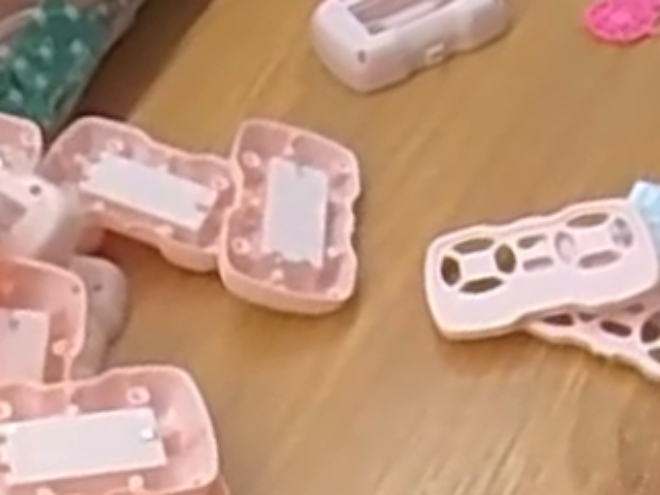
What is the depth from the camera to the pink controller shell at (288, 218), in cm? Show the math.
Edges: (289, 124), (289, 314)
Real size across the view ≈ 8.0 cm
Size in the image = 314 - 124 = 190 px
Focal length ≈ 1420 px
Distance from the camera = focal length × real size / size in the image = 1420 × 8.0 / 190 = 59.8 cm
